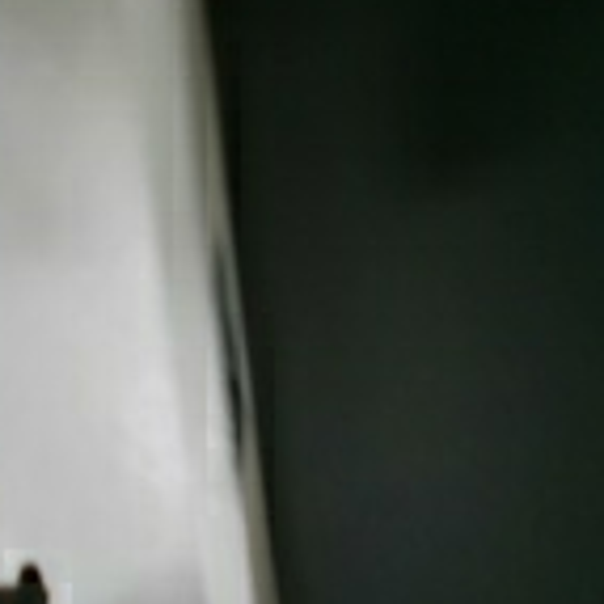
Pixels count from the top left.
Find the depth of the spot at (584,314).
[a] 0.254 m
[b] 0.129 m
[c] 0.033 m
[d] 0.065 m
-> b
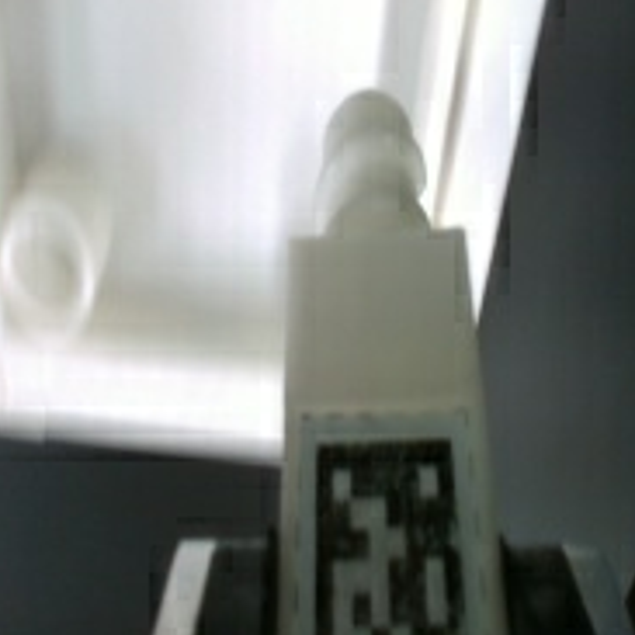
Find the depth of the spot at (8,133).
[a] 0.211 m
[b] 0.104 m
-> a
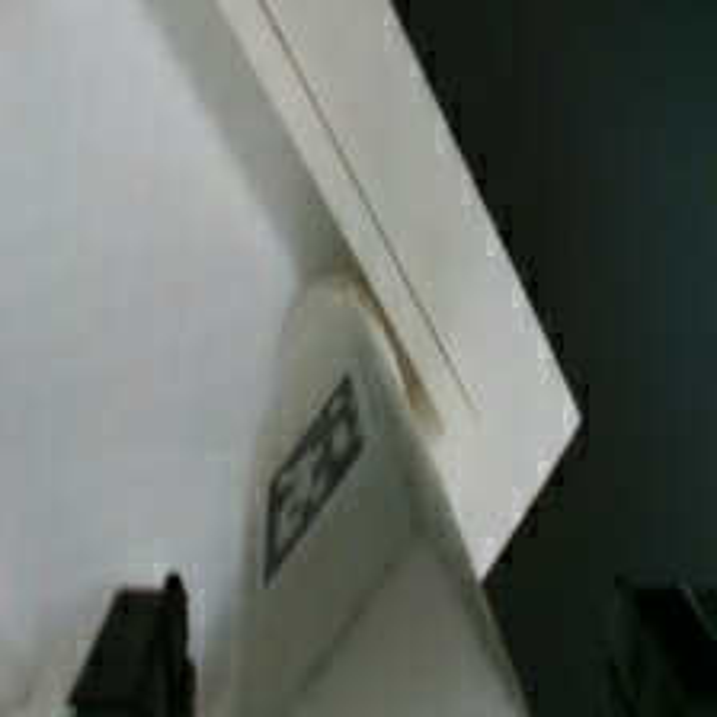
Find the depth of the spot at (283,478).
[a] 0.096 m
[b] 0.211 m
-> a
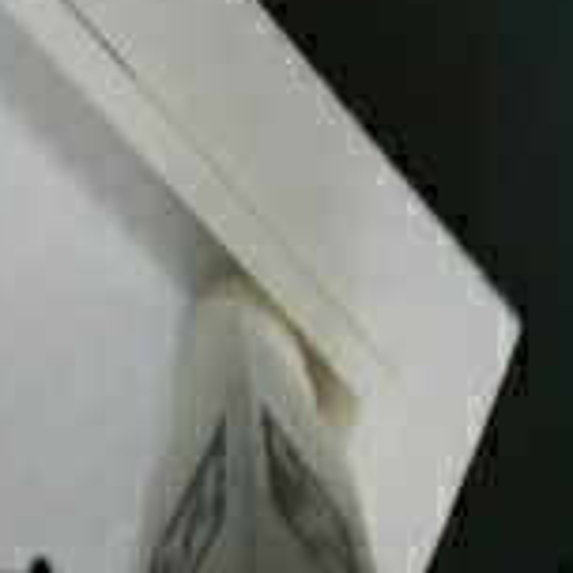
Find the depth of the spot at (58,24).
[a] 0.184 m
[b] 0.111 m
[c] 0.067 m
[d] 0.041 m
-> b
